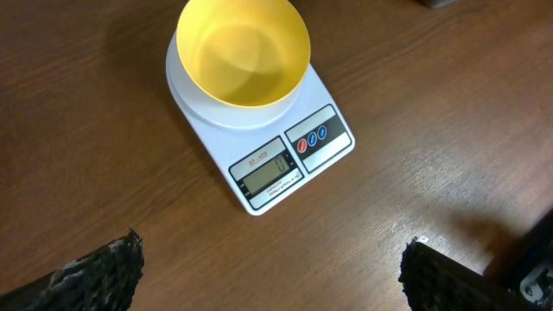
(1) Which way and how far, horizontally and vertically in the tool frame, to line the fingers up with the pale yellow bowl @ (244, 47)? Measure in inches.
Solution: Move the gripper 1.3 inches left and 1.8 inches up.
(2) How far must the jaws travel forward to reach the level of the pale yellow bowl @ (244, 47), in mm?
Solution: It's 242 millimetres.
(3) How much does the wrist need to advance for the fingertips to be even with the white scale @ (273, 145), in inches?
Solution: Close to 8.3 inches.
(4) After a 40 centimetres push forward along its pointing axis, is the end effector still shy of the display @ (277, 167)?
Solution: no
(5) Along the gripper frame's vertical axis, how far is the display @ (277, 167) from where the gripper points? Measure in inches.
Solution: For the arm to point straight at the display @ (277, 167), its up/down shift in the tool frame is 3.0 inches down.
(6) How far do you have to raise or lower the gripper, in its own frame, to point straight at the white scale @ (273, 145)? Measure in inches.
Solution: The up/down offset of the white scale @ (273, 145) from the tool axis, in the tool frame, is 2.1 inches down.
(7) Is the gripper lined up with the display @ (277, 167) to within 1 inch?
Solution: no
